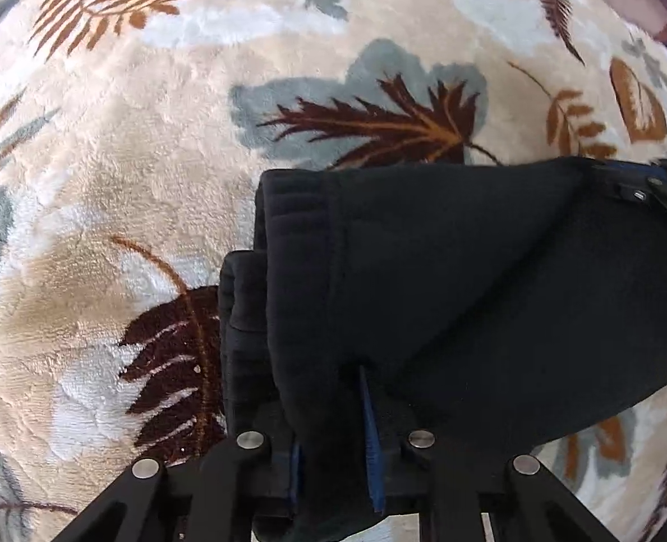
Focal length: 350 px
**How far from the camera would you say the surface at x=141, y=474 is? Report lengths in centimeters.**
Roughly 5.9 centimeters.

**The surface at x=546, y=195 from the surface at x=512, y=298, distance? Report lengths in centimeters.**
About 6.0 centimeters.

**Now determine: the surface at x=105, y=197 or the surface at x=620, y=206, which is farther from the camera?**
Farther: the surface at x=620, y=206

